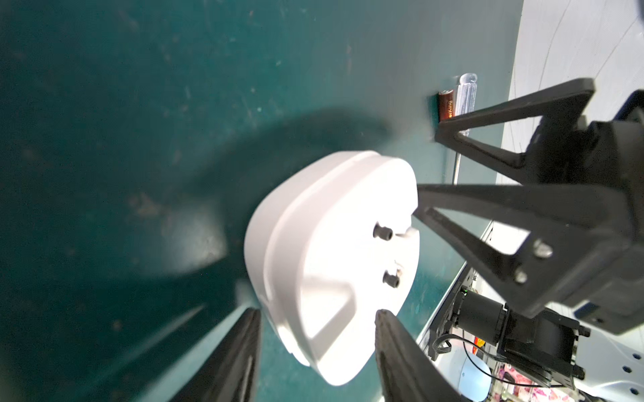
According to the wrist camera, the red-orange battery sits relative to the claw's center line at 7 cm up.
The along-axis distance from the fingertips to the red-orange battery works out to 16 cm.
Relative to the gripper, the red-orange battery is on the right.
